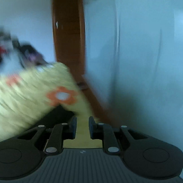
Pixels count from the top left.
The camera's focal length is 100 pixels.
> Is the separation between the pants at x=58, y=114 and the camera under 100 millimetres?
nope
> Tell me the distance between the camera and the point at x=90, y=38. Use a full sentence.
In camera coordinates, the point at x=90, y=38 has a depth of 1048 millimetres.
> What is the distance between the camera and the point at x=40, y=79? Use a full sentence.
In camera coordinates, the point at x=40, y=79 has a depth of 411 millimetres.
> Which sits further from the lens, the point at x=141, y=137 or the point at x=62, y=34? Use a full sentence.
Of the two, the point at x=62, y=34 and the point at x=141, y=137, the farther is the point at x=62, y=34.
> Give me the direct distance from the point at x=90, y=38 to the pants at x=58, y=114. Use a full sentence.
Between the point at x=90, y=38 and the pants at x=58, y=114, the distance is 1029 millimetres.
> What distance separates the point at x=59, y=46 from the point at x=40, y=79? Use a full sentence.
From the point at x=59, y=46 to the point at x=40, y=79 it is 2024 millimetres.
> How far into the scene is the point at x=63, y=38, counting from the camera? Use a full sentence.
Measured from the camera, the point at x=63, y=38 is 2061 millimetres away.
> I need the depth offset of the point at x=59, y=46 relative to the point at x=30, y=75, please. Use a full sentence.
Subtracting the depth of the point at x=30, y=75 from that of the point at x=59, y=46 gives 1671 millimetres.
